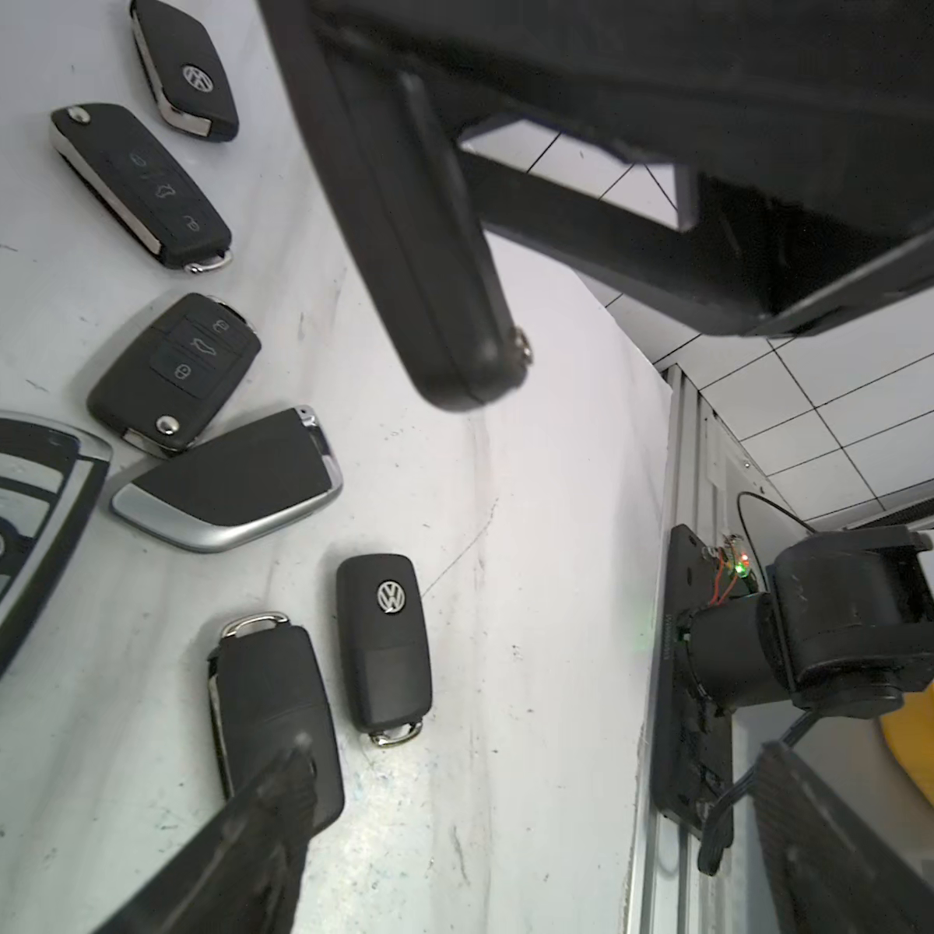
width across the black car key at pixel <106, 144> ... 3.3 centimeters
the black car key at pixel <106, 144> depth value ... 20.0 centimeters
